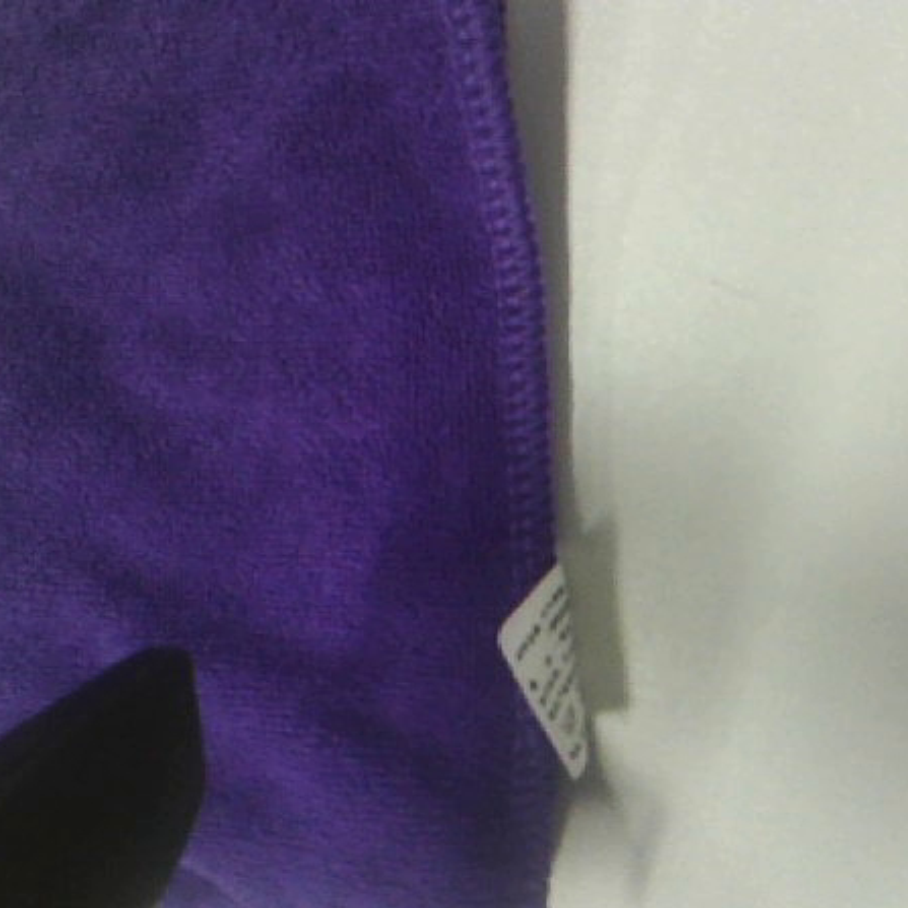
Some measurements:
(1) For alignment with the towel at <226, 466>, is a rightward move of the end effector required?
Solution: no
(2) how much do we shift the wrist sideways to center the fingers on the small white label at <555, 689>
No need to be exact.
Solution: left: 5 millimetres
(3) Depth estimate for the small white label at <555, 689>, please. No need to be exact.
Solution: 124 millimetres
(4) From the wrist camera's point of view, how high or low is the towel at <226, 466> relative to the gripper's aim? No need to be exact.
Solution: up: 21 millimetres
